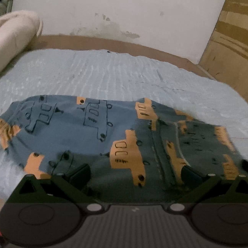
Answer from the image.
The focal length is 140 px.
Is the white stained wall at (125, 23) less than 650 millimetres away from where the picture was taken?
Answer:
No.
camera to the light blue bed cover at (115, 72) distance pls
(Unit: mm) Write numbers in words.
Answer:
Four hundred thirty-five millimetres.
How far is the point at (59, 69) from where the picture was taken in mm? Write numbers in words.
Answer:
Three hundred ninety-one millimetres.
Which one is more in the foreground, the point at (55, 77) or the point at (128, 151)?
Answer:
The point at (128, 151).
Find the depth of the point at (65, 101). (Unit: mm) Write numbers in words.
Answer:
Two hundred thirty-one millimetres.
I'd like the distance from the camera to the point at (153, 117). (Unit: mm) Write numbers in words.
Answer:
Two hundred sixty-nine millimetres.
